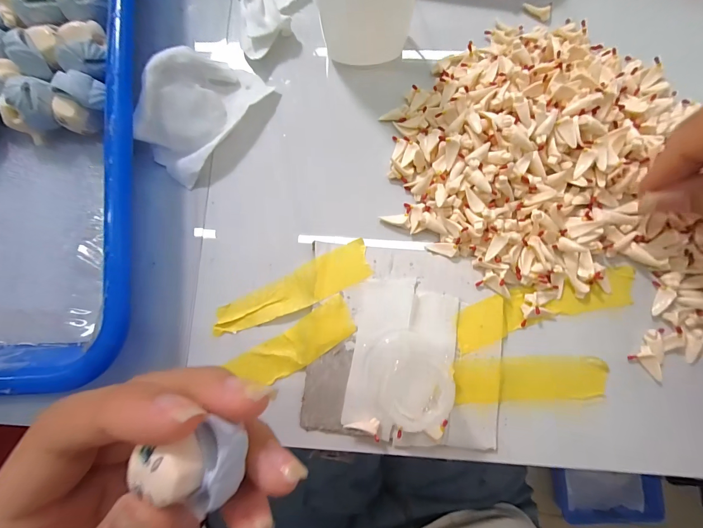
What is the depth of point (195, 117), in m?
0.153
